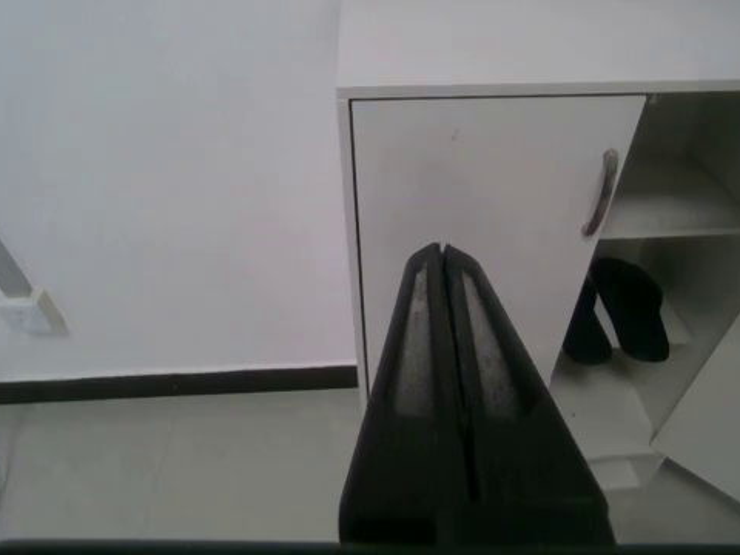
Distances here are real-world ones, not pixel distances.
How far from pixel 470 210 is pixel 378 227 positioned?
8.6 cm

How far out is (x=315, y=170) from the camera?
76.0 cm

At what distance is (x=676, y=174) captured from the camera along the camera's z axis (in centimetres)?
68.4

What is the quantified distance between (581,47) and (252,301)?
0.702 meters

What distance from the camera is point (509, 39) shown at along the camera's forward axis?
432 millimetres

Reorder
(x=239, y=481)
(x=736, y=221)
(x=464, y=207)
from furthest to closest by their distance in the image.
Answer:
(x=239, y=481), (x=736, y=221), (x=464, y=207)

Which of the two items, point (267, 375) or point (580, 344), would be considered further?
point (267, 375)

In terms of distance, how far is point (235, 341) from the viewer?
102.3 centimetres

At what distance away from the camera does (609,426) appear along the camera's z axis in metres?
0.879

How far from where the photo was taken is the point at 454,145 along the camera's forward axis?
0.412 m

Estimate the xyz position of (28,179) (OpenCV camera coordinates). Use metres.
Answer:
(-0.499, -0.143, 0.768)

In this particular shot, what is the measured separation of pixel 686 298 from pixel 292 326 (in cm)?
69.0

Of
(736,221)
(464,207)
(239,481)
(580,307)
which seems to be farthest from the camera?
(239,481)

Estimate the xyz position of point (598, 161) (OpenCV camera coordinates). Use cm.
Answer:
(20.2, -10.3, 43.4)

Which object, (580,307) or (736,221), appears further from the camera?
(580,307)

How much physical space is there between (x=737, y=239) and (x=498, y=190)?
423mm

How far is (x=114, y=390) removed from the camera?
110.2 centimetres

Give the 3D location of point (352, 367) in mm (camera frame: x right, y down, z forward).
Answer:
(-37, 193, 1081)

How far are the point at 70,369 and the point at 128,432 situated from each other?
177 mm

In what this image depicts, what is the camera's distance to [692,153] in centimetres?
72.8

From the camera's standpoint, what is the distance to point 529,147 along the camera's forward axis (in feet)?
1.373

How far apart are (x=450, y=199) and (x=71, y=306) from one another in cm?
79.8
